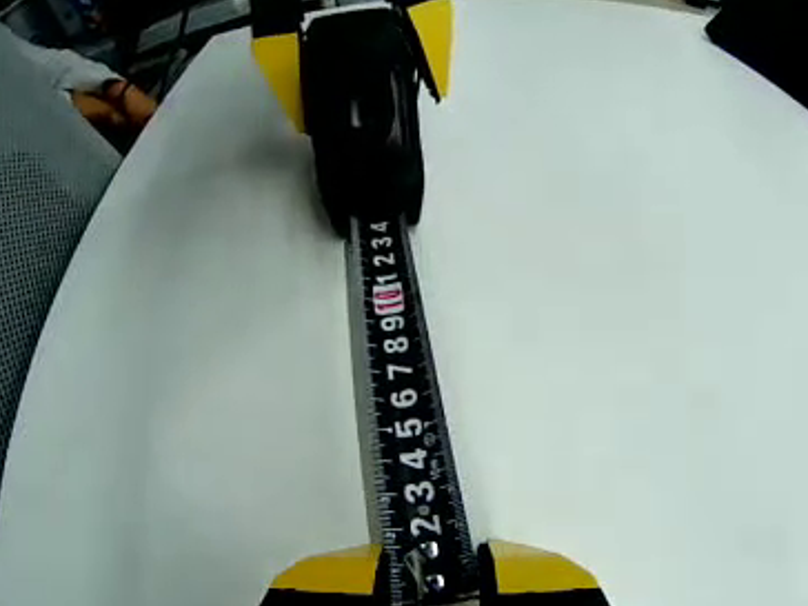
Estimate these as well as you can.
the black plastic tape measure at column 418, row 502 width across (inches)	1.0
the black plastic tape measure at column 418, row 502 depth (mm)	127
